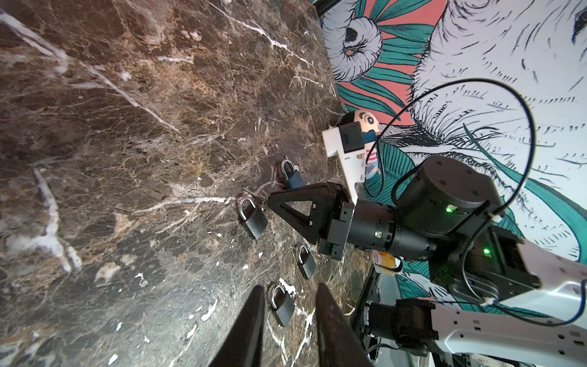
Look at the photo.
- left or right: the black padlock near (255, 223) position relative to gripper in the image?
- Left
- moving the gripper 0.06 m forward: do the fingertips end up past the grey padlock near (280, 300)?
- No
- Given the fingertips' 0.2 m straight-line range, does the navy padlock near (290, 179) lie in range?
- No
